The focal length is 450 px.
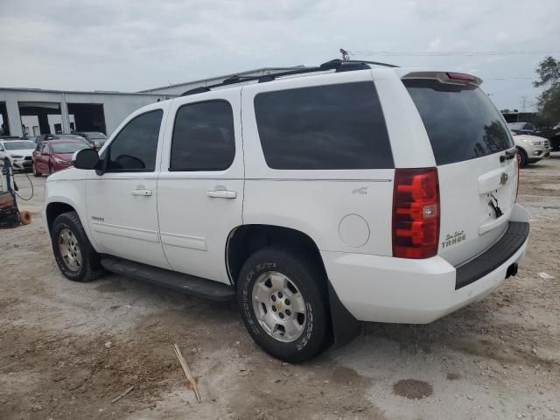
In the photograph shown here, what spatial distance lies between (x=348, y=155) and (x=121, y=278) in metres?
3.67

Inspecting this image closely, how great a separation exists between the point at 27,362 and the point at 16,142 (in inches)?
878

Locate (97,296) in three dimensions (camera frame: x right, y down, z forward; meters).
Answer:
(-1.96, 0.93, 4.78)

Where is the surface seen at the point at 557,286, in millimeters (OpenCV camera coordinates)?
(2720, 750, 4359)

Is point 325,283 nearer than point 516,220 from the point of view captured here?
Yes

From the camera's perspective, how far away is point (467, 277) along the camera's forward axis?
2676 mm

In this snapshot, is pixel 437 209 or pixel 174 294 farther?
pixel 174 294

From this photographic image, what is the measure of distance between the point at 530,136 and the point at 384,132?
14914 millimetres

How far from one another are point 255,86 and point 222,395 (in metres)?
2.16

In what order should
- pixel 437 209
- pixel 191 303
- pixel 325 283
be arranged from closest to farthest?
pixel 437 209 → pixel 325 283 → pixel 191 303

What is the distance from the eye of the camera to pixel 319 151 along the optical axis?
284 centimetres

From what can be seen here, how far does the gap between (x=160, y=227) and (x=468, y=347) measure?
2657 mm

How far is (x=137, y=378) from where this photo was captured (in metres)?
3.16

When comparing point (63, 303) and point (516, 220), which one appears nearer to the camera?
point (516, 220)

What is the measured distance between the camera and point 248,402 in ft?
9.27

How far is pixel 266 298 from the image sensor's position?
128 inches

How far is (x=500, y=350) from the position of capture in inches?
128

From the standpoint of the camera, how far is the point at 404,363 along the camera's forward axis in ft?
10.4

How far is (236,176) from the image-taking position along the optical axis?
3.25 m

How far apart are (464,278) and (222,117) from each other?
2.07 metres

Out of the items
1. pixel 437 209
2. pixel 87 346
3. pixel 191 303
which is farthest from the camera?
pixel 191 303

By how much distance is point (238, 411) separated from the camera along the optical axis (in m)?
2.74

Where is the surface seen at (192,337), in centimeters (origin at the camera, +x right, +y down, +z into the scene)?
(-73, 106, 372)
